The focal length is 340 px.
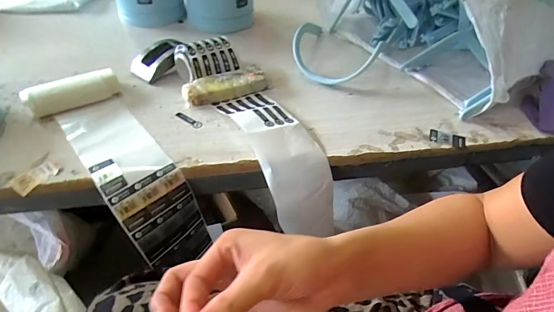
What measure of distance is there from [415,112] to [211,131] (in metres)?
0.349

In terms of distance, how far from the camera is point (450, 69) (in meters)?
0.706

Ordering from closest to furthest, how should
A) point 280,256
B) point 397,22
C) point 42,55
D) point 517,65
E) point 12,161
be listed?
1. point 280,256
2. point 12,161
3. point 517,65
4. point 42,55
5. point 397,22

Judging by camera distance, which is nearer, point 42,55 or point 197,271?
point 197,271

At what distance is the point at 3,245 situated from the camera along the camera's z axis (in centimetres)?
83.3

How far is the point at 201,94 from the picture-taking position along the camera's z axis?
56.2 cm

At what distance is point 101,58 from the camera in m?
0.676

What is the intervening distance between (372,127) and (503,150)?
0.695 feet

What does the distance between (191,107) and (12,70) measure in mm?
362

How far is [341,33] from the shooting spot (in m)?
0.786

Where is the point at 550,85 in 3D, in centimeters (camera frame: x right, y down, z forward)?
(44.1, -11.4, 56.1)

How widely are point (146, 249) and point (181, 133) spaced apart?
0.176 metres

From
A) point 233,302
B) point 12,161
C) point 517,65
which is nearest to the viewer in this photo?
point 233,302

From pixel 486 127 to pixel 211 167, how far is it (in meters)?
0.456

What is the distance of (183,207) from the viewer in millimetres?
485

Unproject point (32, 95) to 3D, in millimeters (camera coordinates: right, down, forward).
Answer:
(-373, -92, 515)

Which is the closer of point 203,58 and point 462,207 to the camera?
point 462,207

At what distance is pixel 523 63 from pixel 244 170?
0.484m

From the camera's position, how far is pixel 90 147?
490 millimetres

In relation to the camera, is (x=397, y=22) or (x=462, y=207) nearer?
(x=462, y=207)

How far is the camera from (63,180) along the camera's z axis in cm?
44.7

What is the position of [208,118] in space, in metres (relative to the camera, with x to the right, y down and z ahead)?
(-0.112, -0.061, 0.552)

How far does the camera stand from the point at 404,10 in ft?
2.360
